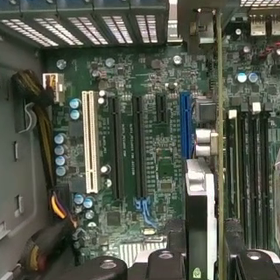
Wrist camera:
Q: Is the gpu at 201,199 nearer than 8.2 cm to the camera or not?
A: No
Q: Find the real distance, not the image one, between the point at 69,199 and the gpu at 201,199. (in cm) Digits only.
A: 19.7
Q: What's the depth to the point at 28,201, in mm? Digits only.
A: 274
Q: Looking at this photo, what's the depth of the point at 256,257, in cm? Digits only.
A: 10.6
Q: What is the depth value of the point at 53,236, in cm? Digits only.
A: 25.2
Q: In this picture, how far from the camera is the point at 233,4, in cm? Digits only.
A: 18.6
